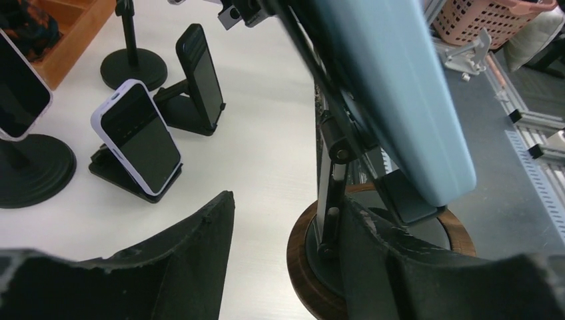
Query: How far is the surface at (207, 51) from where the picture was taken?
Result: 435 mm from the camera.
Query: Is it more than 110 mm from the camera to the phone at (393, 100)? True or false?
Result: false
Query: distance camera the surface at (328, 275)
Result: 134 mm.
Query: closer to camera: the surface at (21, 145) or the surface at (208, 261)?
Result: The surface at (208, 261) is closer to the camera.
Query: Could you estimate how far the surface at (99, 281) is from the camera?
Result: 45 mm, roughly.
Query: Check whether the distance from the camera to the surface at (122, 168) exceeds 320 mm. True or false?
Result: true
